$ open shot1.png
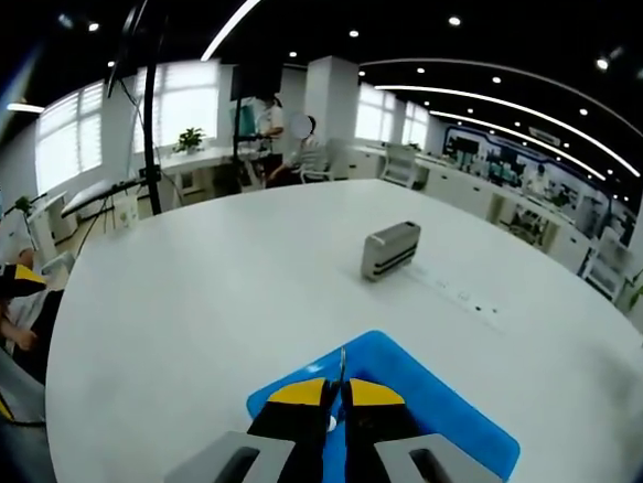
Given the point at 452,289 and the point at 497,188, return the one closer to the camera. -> the point at 452,289
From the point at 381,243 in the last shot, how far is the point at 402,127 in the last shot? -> 6617 millimetres
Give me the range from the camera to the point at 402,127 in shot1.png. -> 5680 millimetres
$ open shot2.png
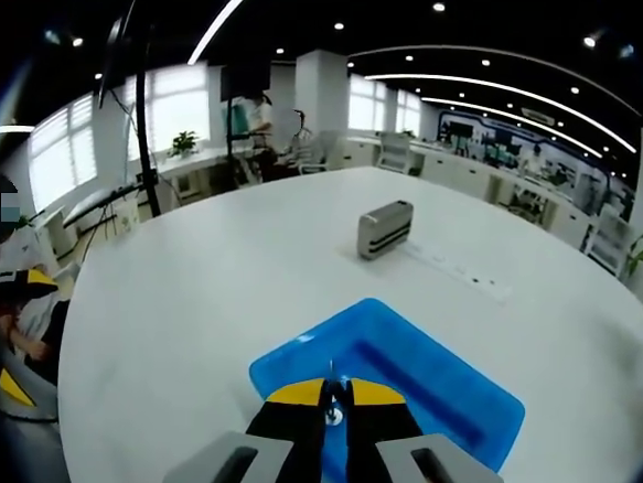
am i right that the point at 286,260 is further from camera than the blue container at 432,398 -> yep
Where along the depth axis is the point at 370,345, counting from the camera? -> 194 millimetres
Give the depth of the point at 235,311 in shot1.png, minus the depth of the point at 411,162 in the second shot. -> -2336 millimetres
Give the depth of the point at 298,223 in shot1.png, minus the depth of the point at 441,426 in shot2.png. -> 374 millimetres
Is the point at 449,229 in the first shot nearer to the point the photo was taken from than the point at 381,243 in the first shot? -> nope
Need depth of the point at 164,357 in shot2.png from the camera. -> 180 millimetres
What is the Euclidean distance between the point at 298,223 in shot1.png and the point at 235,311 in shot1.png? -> 275 millimetres
